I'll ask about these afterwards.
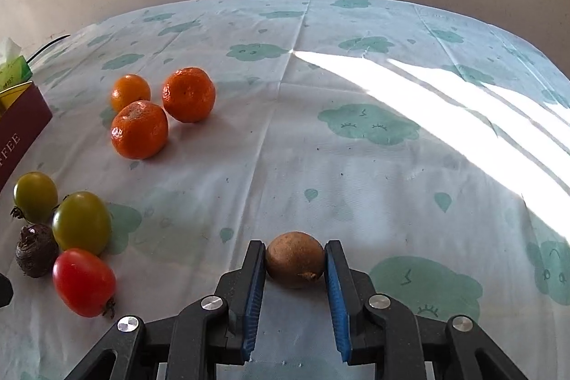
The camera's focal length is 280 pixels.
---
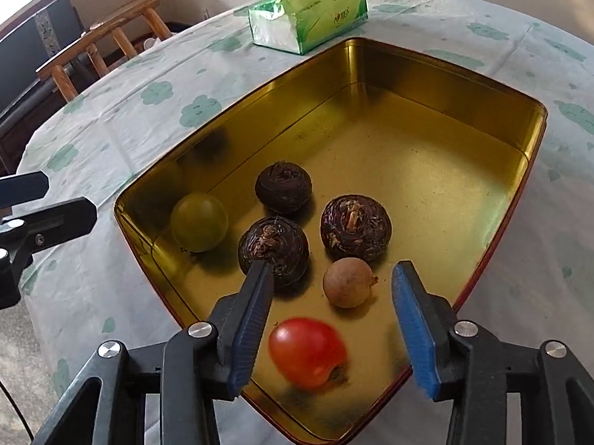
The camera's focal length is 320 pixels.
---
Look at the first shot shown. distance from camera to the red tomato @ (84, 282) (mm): 92
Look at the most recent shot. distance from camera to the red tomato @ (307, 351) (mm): 120
